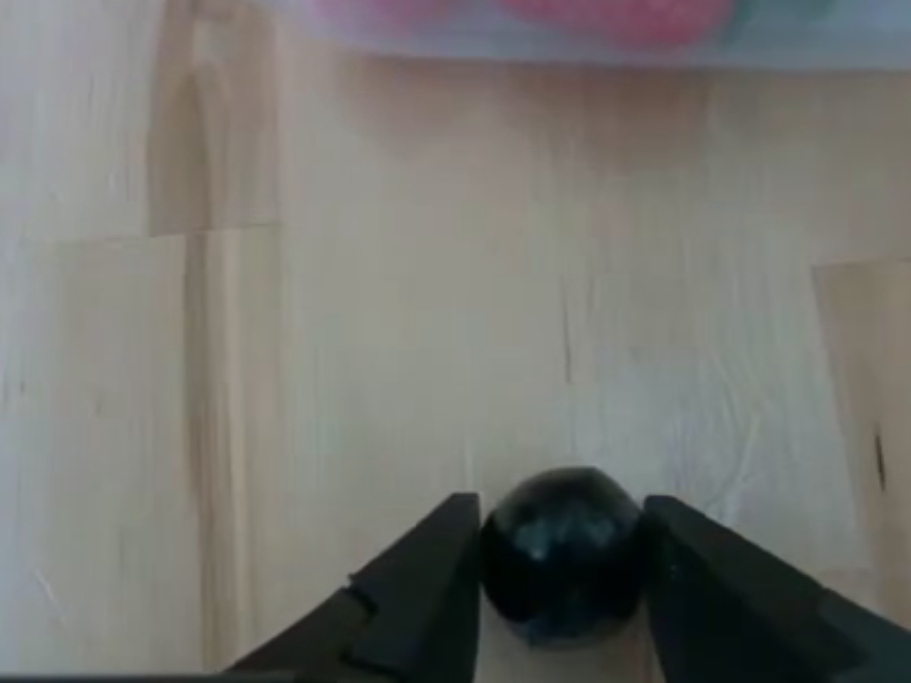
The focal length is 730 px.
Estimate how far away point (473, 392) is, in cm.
11.8
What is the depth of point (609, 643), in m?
0.110
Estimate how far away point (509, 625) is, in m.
0.104
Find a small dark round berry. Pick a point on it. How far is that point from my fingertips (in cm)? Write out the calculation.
Where the fingertips would meet: pixel (562, 527), depth ≈ 11.0 cm
Small dark round berry: pixel (561, 559), depth ≈ 9.8 cm
Forward = object depth - fingertip depth = 9.8 - 11.0 = -1.2 cm
Right of the fingertips ≈ -0.1 cm
Down from the fingertips ≈ 0.2 cm
Distance = √(forward² + right² + down²) = √((-1.2)² + (-0.1)² + 0.2²) = 1.2 cm
